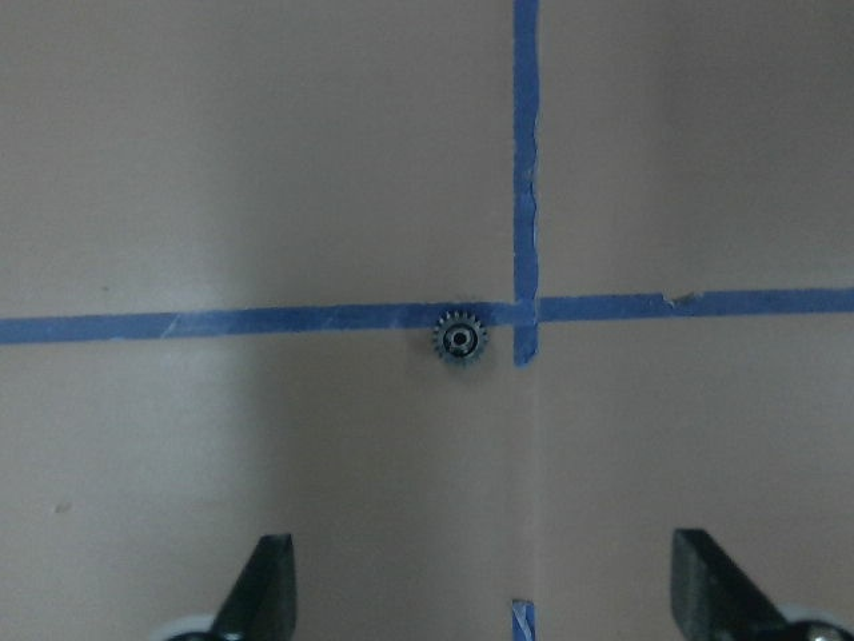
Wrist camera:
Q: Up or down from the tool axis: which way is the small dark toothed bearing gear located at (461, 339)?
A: up
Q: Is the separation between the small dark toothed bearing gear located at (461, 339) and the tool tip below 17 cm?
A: yes
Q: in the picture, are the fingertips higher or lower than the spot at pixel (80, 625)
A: higher
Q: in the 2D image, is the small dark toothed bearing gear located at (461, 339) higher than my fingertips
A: yes
